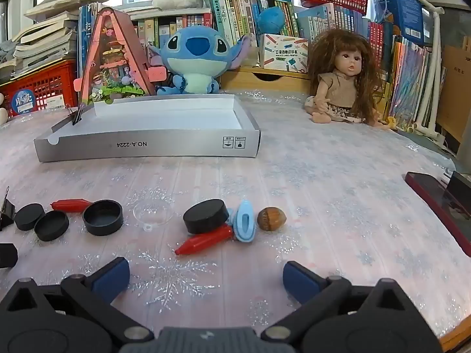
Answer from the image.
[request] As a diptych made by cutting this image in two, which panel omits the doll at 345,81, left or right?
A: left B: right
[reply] A
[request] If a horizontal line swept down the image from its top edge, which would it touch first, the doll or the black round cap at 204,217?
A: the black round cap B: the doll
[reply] B
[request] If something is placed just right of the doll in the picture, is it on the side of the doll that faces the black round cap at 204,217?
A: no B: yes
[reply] A
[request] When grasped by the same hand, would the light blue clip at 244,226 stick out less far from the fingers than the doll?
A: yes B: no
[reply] A
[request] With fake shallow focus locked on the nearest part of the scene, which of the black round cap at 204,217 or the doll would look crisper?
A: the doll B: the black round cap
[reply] B
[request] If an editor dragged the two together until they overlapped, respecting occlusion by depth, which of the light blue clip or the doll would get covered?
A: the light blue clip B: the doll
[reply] B
